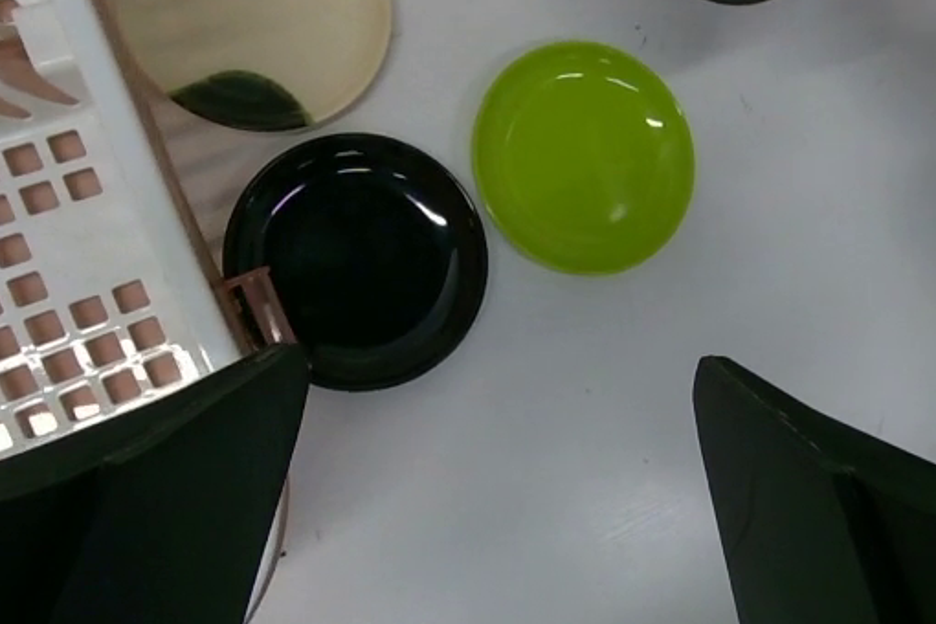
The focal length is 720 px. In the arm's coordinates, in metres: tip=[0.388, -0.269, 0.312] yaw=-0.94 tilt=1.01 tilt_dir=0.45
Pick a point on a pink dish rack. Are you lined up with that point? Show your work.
Pink dish rack: at (87, 305)
Going straight down, the gripper lands at: (377, 359)
Offset right in the image: about -0.155 m
Offset up in the image: about 0.027 m
Image right, in the arm's axes = (cos(yaw), sin(yaw)) = (cos(-0.94), sin(-0.94)) = (0.590, -0.808)
Image up, in the arm's axes = (-sin(yaw), cos(yaw)) = (0.808, 0.590)
Move = offset right * image right + offset up * image up = -0.155 * (0.590, -0.808) + 0.027 * (0.808, 0.590) = (-0.070, 0.141) m
Goal = tip + move = (0.388, -0.269) + (-0.070, 0.141) = (0.318, -0.128) m
Length of the move = sqrt((-0.070)^2 + 0.141^2) = 0.157 m
Lined up (within 0.02 m)? 0.157 >= 0.02, so no
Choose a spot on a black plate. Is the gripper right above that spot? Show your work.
Black plate: at (367, 235)
Going straight down, the gripper lands at: (377, 359)
Offset right in the image: about -0.009 m
Offset up in the image: about 0.073 m
Image right, in the arm's axes = (cos(yaw), sin(yaw)) = (cos(-0.94), sin(-0.94)) = (0.590, -0.808)
Image up, in the arm's axes = (-sin(yaw), cos(yaw)) = (0.808, 0.590)
Move = offset right * image right + offset up * image up = -0.009 * (0.590, -0.808) + 0.073 * (0.808, 0.590) = (0.054, 0.050) m
Goal = tip + move = (0.388, -0.269) + (0.054, 0.050) = (0.442, -0.219) m
Length of the move = sqrt(0.054^2 + 0.050^2) = 0.074 m
Lined up (within 0.02 m)? 0.074 >= 0.02, so no
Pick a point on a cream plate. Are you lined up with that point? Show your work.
Cream plate: at (254, 11)
Going straight down, the gripper lands at: (377, 359)
Offset right in the image: about -0.078 m
Offset up in the image: about 0.205 m
Image right, in the arm's axes = (cos(yaw), sin(yaw)) = (cos(-0.94), sin(-0.94)) = (0.590, -0.808)
Image up, in the arm's axes = (-sin(yaw), cos(yaw)) = (0.808, 0.590)
Move = offset right * image right + offset up * image up = -0.078 * (0.590, -0.808) + 0.205 * (0.808, 0.590) = (0.120, 0.184) m
Goal = tip + move = (0.388, -0.269) + (0.120, 0.184) = (0.508, -0.085) m
Length of the move = sqrt(0.120^2 + 0.184^2) = 0.220 m
Lined up (within 0.02 m)? 0.220 >= 0.02, so no
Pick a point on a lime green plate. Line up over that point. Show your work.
Lime green plate: at (584, 162)
Going straight down, the gripper lands at: (377, 359)
Offset right in the image: about 0.129 m
Offset up in the image: about 0.130 m
Image right, in the arm's axes = (cos(yaw), sin(yaw)) = (cos(-0.94), sin(-0.94)) = (0.590, -0.808)
Image up, in the arm's axes = (-sin(yaw), cos(yaw)) = (0.808, 0.590)
Move = offset right * image right + offset up * image up = 0.129 * (0.590, -0.808) + 0.130 * (0.808, 0.590) = (0.181, -0.028) m
Goal = tip + move = (0.388, -0.269) + (0.181, -0.028) = (0.569, -0.297) m
Length of the move = sqrt(0.181^2 + (-0.028)^2) = 0.183 m
Lined up already (within 0.02 m)? 0.183 >= 0.02, so no
